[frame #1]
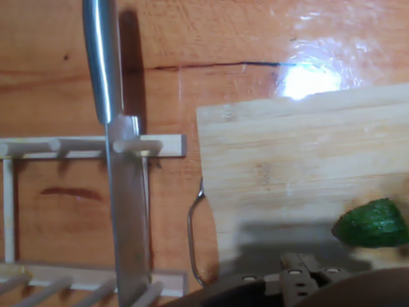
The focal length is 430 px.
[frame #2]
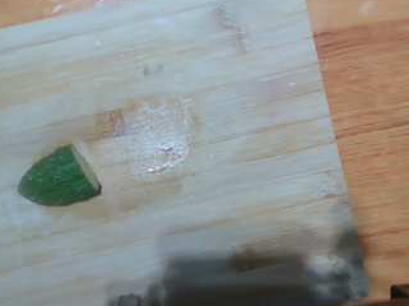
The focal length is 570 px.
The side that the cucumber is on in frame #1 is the right.
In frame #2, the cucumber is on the left.
